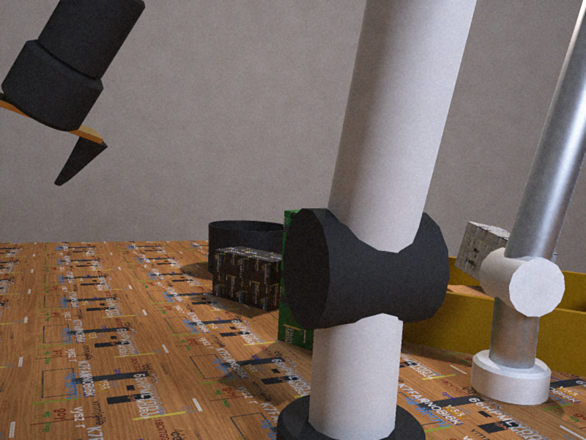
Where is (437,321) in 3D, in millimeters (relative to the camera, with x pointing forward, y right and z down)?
(725, 191, 134)

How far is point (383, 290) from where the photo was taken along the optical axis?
0.382 meters

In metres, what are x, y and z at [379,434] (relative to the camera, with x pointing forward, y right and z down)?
(0.408, 0.064, 0.159)

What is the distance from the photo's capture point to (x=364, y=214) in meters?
0.373

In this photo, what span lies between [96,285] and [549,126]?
74.6 centimetres

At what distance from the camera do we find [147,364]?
61.8 cm

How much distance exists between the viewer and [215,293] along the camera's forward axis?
925mm

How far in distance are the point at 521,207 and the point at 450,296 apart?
0.183 meters

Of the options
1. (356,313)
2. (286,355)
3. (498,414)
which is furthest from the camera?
(286,355)

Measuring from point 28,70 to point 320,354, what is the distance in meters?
0.327

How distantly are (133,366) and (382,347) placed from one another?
32.8cm

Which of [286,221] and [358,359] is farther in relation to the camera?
[286,221]

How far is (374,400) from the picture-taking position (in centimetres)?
40.1

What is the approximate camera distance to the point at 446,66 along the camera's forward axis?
1.120 feet

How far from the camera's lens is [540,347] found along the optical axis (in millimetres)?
672

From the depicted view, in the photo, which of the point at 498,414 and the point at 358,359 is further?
the point at 498,414

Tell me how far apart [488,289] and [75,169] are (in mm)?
448

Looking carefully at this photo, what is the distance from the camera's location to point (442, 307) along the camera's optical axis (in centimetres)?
72.0

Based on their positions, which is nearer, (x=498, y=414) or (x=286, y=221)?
(x=498, y=414)

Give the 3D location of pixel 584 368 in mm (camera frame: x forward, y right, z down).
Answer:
(653, 346, 176)

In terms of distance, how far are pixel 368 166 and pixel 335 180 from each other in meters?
0.036

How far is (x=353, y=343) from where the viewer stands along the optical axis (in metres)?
0.396

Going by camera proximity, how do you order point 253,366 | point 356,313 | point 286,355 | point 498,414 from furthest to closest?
point 286,355, point 253,366, point 498,414, point 356,313
